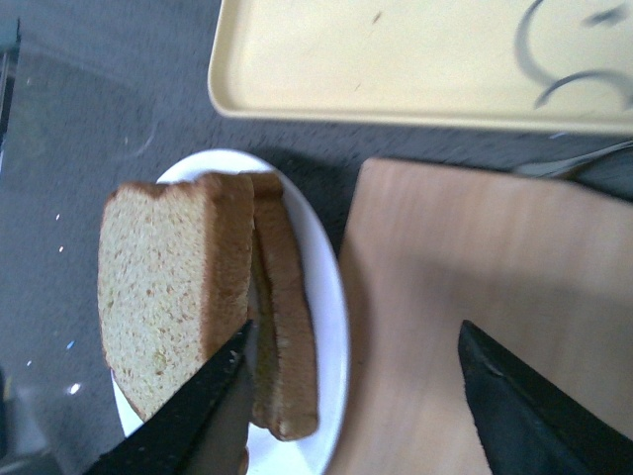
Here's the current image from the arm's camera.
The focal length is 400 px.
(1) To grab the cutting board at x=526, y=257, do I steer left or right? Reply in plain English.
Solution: That's right.
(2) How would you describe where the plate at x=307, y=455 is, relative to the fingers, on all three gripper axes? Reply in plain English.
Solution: 0.012 meters to the left, 0.084 meters down and 0.018 meters forward to get there.
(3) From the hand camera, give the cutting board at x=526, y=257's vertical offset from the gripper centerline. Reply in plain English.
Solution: Around 0.004 meters up, I think.
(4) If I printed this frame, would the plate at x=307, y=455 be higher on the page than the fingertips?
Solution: No.
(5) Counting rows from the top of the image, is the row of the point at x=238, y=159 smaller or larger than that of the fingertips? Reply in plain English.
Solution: The row number is smaller for the point at x=238, y=159.
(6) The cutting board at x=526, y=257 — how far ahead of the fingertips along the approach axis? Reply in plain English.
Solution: 0.028 meters along the approach axis.
